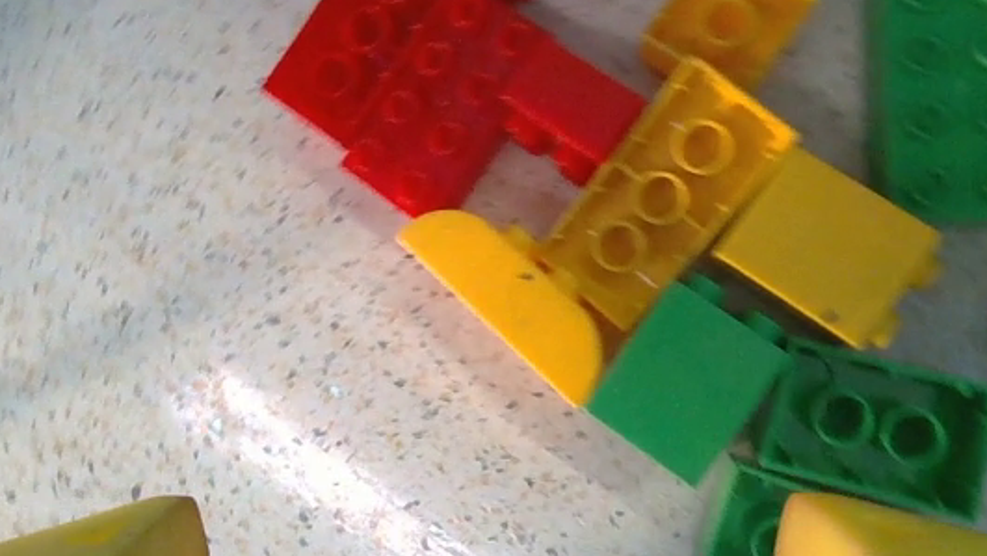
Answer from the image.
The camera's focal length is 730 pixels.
Edge to edge, how wide is the yellow brick at (x=816, y=240) (mm)? No need to be exact. Answer: 38 millimetres
